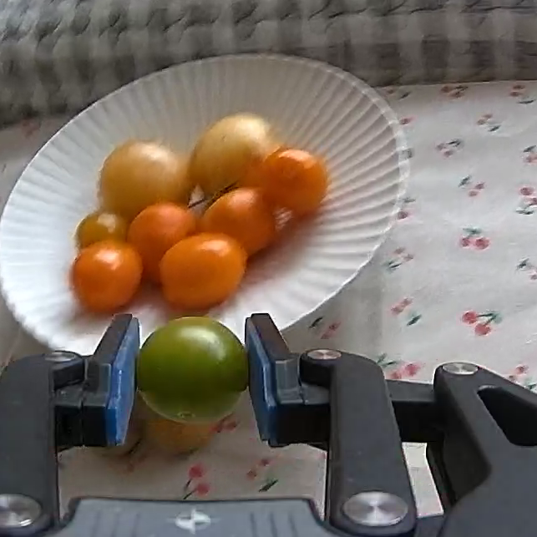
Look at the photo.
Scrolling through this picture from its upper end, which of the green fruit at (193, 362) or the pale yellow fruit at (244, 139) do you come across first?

the pale yellow fruit

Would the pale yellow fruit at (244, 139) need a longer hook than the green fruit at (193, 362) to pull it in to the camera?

yes

